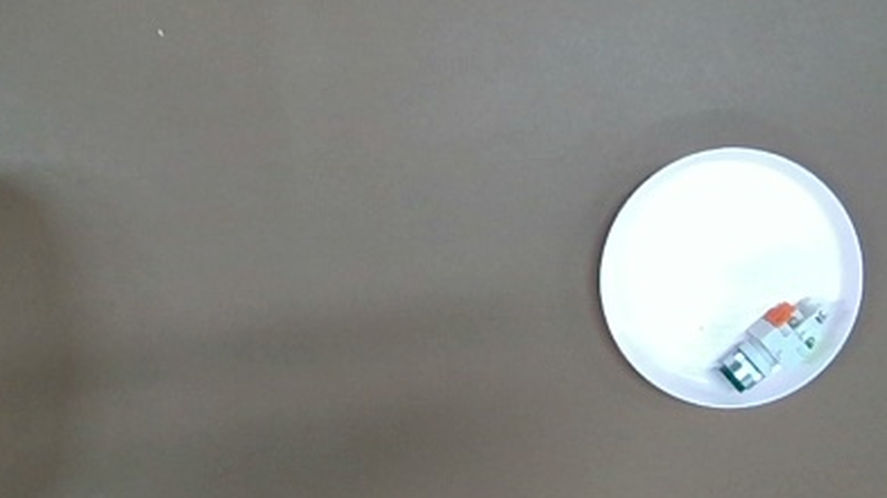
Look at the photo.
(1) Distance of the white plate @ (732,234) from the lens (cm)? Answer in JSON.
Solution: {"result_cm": 62.6}
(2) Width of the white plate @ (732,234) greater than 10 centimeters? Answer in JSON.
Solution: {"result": true}
